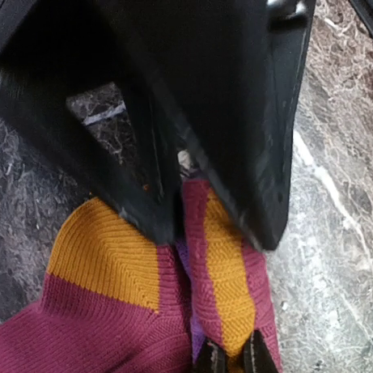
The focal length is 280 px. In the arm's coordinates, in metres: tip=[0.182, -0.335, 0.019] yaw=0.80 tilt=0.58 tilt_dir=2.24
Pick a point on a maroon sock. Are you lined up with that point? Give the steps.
Maroon sock: at (97, 340)
Where the gripper would land: (234, 342)
Gap right in the image ≈ -0.056 m
Gap up in the image ≈ -0.004 m
Image right, in the arm's axes = (cos(yaw), sin(yaw)) = (cos(0.80), sin(0.80)) = (0.697, 0.717)
Image up, in the arm's axes = (-sin(yaw), cos(yaw)) = (-0.717, 0.697)
Move = gap right × image right + gap up × image up = -0.056 × (0.697, 0.717) + (-0.004) × (-0.717, 0.697) = (-0.036, -0.043) m
Target = tip + move = (0.182, -0.335) + (-0.036, -0.043) = (0.146, -0.378) m
Distance to move = √((-0.036)² + (-0.043)²) = 0.056 m
Lined up (within 0.02 m)? 0.056 ≥ 0.02, so no
